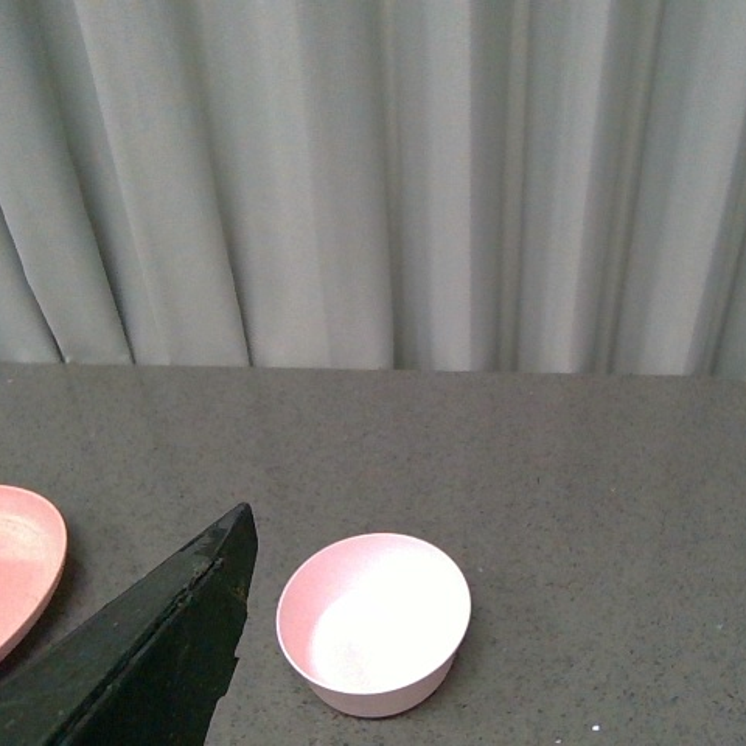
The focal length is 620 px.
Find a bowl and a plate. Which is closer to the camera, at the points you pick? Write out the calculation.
Bowl: at (375, 610), depth ≈ 44.2 cm
Plate: at (5, 529), depth ≈ 50.1 cm
Compare the depths: 44.2 < 50.1
Answer: bowl
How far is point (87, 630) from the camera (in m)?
0.070
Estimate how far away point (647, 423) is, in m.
0.643
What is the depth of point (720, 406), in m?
0.671
